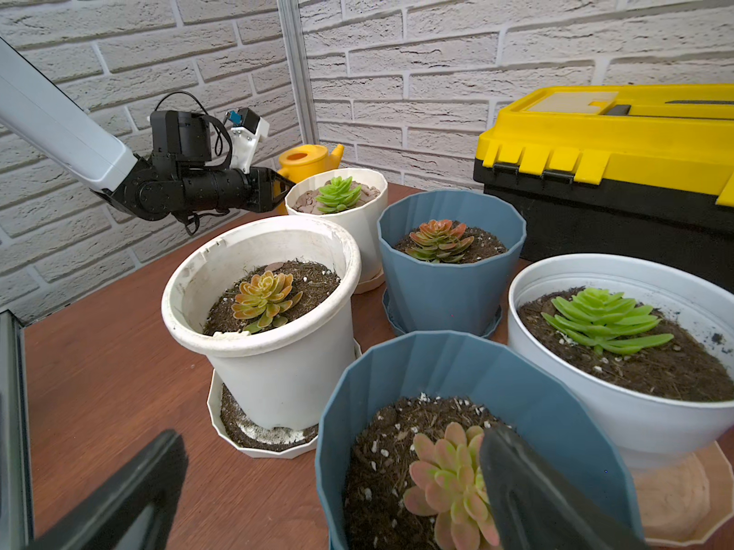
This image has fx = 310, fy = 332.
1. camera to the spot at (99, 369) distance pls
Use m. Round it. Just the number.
0.37
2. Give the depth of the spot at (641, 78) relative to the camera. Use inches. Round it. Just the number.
17
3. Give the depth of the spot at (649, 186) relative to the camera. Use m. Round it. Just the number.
0.32
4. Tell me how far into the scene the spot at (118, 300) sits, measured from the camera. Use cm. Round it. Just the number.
48
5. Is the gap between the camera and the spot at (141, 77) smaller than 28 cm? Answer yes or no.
No.
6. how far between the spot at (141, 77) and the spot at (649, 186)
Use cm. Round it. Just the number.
78
